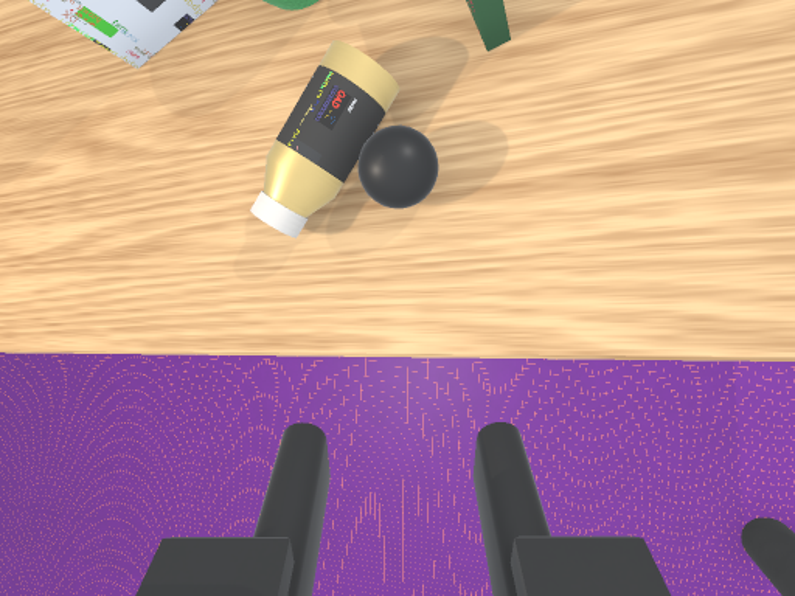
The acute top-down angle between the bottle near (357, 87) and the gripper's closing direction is 55 degrees.
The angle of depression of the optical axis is 70 degrees.
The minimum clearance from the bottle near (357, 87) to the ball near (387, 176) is 6 mm.
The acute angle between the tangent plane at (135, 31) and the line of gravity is 0 degrees.
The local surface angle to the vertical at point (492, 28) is 0 degrees.
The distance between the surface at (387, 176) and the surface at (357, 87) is 52 mm.
